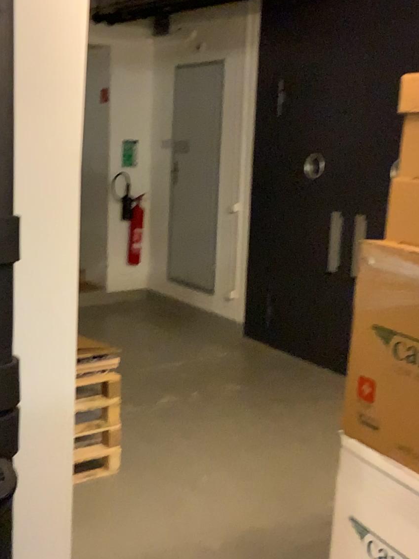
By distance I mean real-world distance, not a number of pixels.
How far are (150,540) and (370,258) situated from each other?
165cm

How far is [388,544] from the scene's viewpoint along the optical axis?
2385mm

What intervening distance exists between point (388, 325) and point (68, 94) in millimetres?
1286

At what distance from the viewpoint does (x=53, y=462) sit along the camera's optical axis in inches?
113

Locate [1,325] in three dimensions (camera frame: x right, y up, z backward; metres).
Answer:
(-0.67, -0.15, -2.54)

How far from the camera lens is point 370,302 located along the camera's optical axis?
2455 mm

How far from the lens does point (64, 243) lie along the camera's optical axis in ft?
8.86

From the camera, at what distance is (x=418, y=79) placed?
241 centimetres

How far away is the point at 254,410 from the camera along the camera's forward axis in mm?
4894

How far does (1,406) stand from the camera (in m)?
2.50

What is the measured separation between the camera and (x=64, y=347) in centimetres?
281

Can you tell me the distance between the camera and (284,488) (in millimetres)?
3941

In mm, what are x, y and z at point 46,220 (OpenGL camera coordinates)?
(-545, 195, -2609)

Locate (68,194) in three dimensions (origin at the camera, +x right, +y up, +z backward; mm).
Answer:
(-482, 290, -2675)
